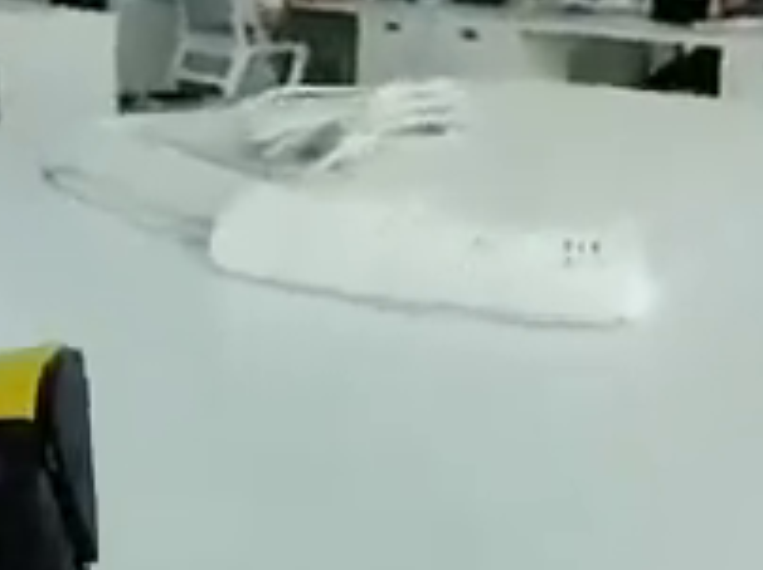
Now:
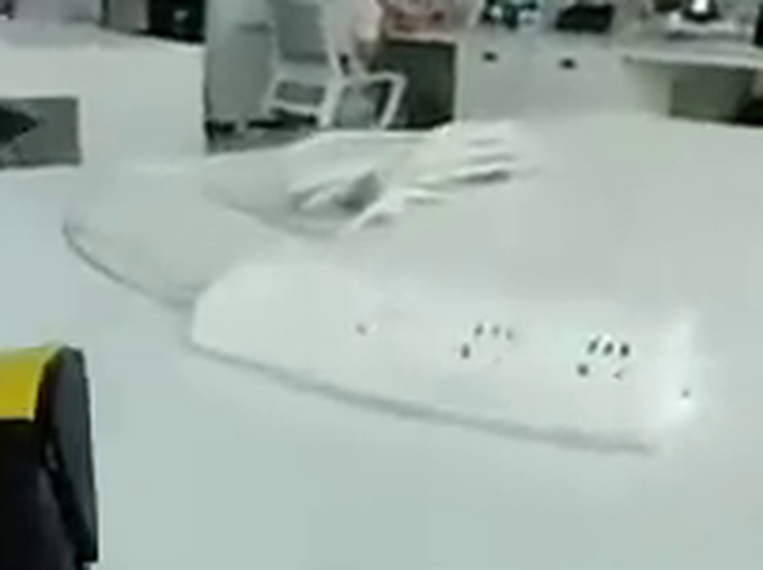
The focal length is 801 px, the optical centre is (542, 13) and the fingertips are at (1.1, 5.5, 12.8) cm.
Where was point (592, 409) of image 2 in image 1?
[574, 297]
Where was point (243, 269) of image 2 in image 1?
[244, 201]
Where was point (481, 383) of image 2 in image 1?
[477, 280]
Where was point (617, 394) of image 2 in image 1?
[595, 284]
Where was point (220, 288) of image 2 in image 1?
[228, 217]
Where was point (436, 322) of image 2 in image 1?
[437, 232]
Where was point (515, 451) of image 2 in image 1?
[503, 342]
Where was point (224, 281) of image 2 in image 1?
[230, 211]
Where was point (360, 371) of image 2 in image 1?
[367, 279]
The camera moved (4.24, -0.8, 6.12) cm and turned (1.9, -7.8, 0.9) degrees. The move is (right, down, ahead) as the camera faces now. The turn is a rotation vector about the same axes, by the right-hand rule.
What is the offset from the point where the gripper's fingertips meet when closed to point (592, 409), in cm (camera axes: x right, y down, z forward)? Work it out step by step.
Same point in image 1: (574, 297)
Lens distortion: significant, but it mostly cancels in the depth
Corrected for the turn = (574, 297) rotated by (-1.9, 7.8, -0.9) degrees = (690, 331)
Parallax in x = 690 - 592 = 98 px
Pixels from centre = 690 - 542 = 148 px
Depth = (focal length * move right - pixels from centre * move ahead) / parallax = (801 * 4.24 - 148 * 6.12) / 98 = (3396.24 - 905.76) / 98 = 2490.48 / 98 = 25.4 cm
Right of the camera ≈ 1.7 cm
Down from the camera ≈ 13.8 cm
From the fingertips = (right, down, depth) - fingertips = (1.7, 13.8, 25.4) - (1.1, 5.5, 12.8) = (0.6, 8.3, 12.6) cm
Would the fingertips close on that exact spot? no
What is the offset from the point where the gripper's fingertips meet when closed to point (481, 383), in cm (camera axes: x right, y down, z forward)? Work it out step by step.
Same point in image 1: (477, 280)
Lens distortion: significant, but it mostly cancels in the depth
Corrected for the turn = (477, 280) rotated by (-1.9, 7.8, -0.9) degrees = (591, 310)
Parallax in x = 591 - 481 = 110 px
Pixels from centre = 591 - 542 = 49 px
Depth = (focal length * move right - pixels from centre * move ahead) / parallax = (801 * 4.24 - 49 * 6.12) / 110 = (3396.24 - 299.88) / 110 = 3096.36 / 110 = 28.1 cm
Right of the camera ≈ -2.3 cm
Down from the camera ≈ 14.1 cm
From the fingertips = (right, down, depth) - fingertips = (-2.3, 14.1, 28.1) - (1.1, 5.5, 12.8) = (-3.4, 8.6, 15.3) cm
Would the fingertips close on that exact spot? no
